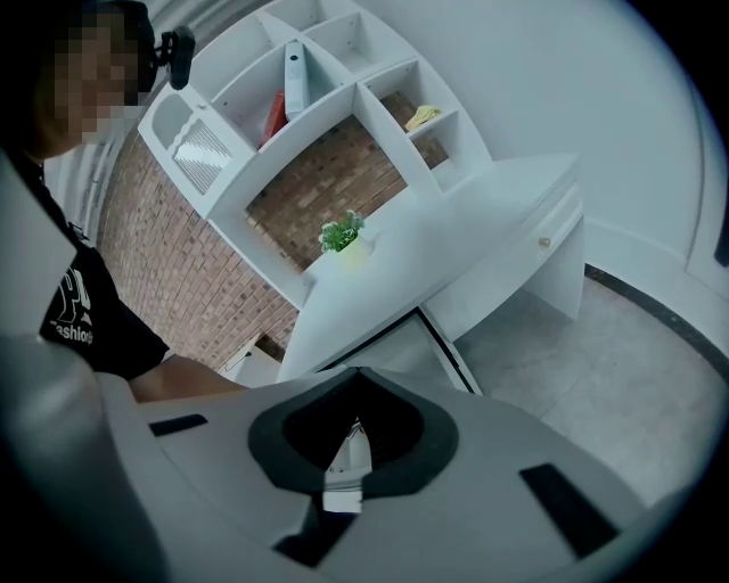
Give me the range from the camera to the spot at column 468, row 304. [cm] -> 30.8 centimeters
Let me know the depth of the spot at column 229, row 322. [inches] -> 39.6 inches
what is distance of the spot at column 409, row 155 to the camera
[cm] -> 51.0 centimeters
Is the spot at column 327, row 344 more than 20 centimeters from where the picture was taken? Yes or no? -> yes
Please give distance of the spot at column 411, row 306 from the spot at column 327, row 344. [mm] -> 203 millimeters
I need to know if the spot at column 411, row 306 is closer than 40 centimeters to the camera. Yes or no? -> yes
